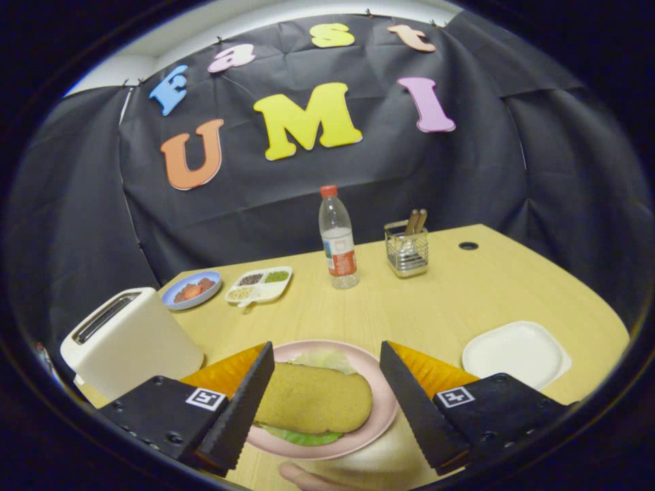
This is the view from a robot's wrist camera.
[INFO] 3D distance between the pink plate seen at x=385, y=402 and the surface at x=376, y=293: 0.269 meters
[INFO] blue dish pixel: x=192, y=290
[INFO] Euclidean distance the surface at x=255, y=137 to the wooden table seen at x=436, y=307: 0.828 meters
[INFO] divided dish in frame: yes
[INFO] the surface at x=167, y=192 distance from lens: 0.730 meters
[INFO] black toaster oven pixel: not in view
[INFO] camera depth of the surface at x=387, y=199: 0.742 meters
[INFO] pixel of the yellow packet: can't see any yellow packet
